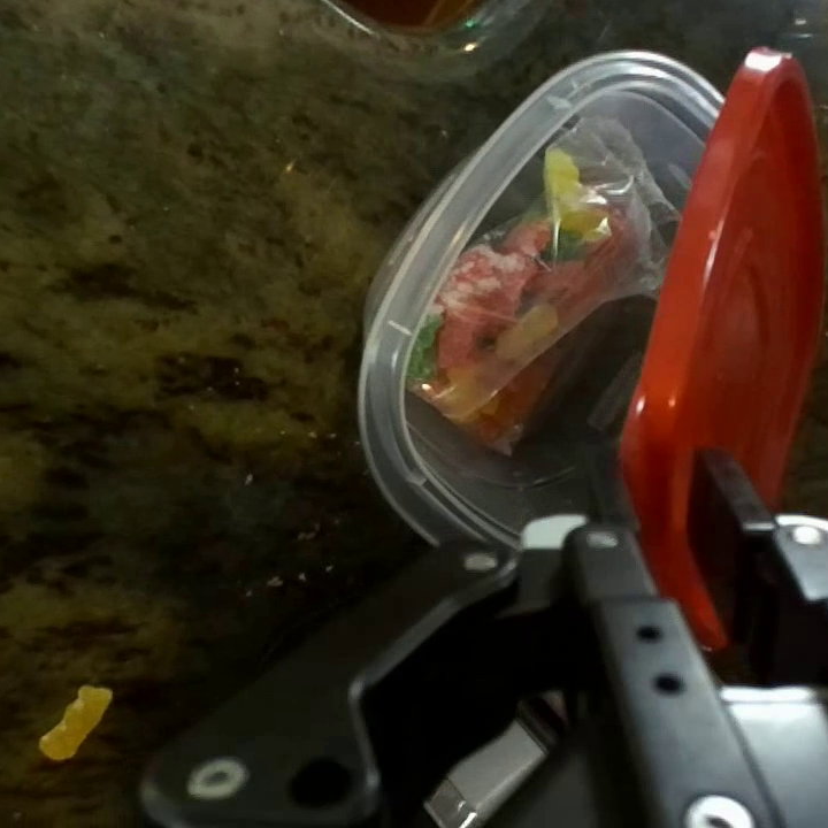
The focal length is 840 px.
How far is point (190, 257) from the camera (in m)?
0.28
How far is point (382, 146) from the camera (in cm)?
30.3
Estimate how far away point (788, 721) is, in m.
0.09
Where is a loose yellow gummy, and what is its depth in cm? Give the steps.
Location: (71, 723)
Edges: (48, 758), (103, 686)
Span in the image = √((103 - 48)² + (758 - 686)²) = 91 px
Real span ≈ 3.1 cm
Depth = focal length × real span / span in the image = 840 × 3.1 / 91 = 28.6 cm
